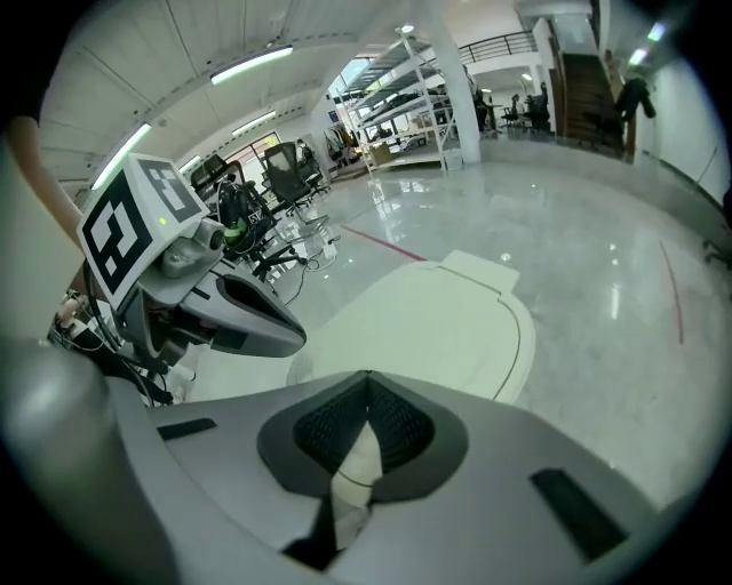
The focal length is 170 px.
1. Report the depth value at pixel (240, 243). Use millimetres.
927 millimetres
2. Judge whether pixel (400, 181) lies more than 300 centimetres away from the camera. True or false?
false
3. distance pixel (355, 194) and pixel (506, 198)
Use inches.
80.6 inches
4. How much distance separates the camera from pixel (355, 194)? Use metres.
2.446 metres
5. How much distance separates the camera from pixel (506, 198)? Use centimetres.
101.2 centimetres
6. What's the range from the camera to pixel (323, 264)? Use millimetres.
1216 millimetres
